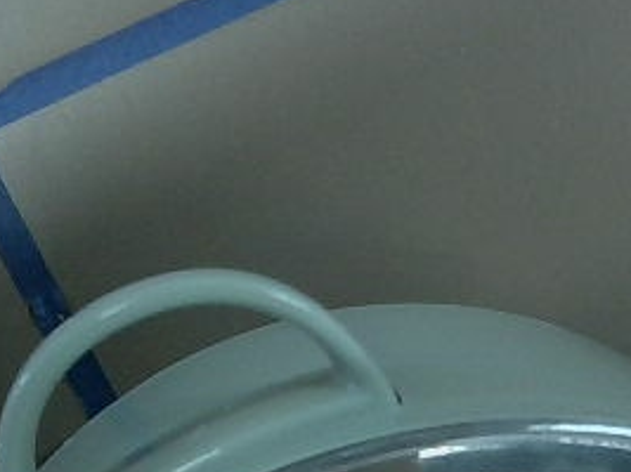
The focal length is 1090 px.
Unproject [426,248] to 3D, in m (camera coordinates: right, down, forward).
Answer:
(0.031, 0.004, 0.306)

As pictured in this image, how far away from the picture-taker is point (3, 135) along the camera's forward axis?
0.291m

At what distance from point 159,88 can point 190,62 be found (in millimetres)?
11

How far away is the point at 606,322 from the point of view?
1.028 ft

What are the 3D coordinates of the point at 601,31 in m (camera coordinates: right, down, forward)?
(0.079, -0.056, 0.307)

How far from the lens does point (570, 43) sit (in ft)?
1.005

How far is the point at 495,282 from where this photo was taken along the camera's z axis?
0.310 metres

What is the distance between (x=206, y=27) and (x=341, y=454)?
153 mm

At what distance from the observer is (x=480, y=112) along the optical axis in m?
0.305

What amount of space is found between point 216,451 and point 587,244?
6.34 inches

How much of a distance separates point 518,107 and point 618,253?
0.168ft

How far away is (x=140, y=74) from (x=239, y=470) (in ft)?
0.479

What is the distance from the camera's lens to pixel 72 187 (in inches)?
11.60

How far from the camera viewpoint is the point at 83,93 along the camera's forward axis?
0.293 meters

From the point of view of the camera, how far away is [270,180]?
300 mm

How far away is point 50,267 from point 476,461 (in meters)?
0.157

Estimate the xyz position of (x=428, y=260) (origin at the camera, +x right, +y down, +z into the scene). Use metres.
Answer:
(0.032, 0.007, 0.307)

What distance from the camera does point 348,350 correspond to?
19.2cm
